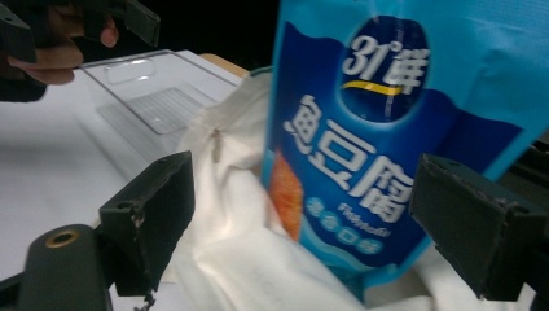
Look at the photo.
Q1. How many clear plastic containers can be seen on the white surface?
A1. There is one clear plastic container.

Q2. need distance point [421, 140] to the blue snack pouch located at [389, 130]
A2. 1.9 centimetres

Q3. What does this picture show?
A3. A blue food pouch with white Chinese lettering stands on a crumpled white cloth between dark gripper jaws, with a clear plastic container and another gripper behind.

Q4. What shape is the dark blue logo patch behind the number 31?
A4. The logo patch is oval.

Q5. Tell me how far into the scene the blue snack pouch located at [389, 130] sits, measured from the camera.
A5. 16.4 centimetres

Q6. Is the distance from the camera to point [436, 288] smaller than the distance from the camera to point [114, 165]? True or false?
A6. true

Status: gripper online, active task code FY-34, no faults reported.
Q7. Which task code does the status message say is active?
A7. The active task code is FY-34.

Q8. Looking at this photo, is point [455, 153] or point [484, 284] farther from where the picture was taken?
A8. point [455, 153]

